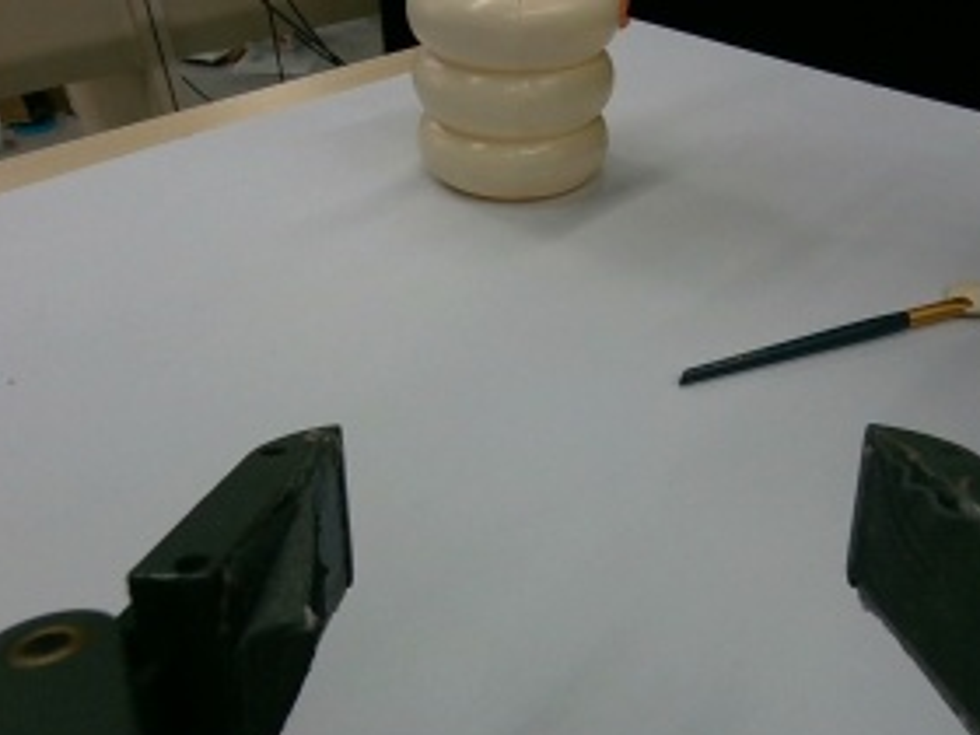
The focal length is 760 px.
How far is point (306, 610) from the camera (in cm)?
8.2
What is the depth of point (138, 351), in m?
0.296
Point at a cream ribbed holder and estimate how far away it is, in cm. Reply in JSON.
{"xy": [512, 68], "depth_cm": 34.7}
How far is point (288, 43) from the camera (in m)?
1.728
